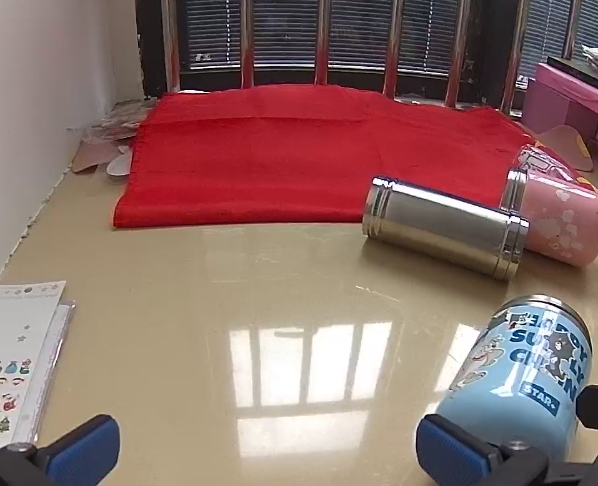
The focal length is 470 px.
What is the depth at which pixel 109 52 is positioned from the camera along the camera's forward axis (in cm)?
80.1

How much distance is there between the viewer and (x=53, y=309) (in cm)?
35.3

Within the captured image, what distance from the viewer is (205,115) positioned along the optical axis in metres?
0.617

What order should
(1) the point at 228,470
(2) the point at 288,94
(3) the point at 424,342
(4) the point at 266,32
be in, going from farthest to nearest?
(4) the point at 266,32 → (2) the point at 288,94 → (3) the point at 424,342 → (1) the point at 228,470

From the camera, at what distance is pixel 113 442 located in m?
0.121

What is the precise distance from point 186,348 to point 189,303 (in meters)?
0.052

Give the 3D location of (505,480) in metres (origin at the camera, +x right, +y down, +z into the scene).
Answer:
(0.041, 0.045, 0.076)

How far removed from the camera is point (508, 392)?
0.203 m

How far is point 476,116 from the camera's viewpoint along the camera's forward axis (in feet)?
2.727

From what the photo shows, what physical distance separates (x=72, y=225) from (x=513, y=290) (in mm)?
465

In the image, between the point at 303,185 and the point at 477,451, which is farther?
the point at 303,185

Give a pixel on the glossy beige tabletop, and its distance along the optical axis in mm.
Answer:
(209,287), 393 mm

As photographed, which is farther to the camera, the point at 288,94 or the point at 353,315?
the point at 288,94

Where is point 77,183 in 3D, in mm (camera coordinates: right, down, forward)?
(-288, -84, 564)

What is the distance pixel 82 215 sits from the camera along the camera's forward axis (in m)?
0.496

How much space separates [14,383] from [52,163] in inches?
14.34

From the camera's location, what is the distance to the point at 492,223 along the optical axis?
1.300 feet

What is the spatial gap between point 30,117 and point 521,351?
552 millimetres
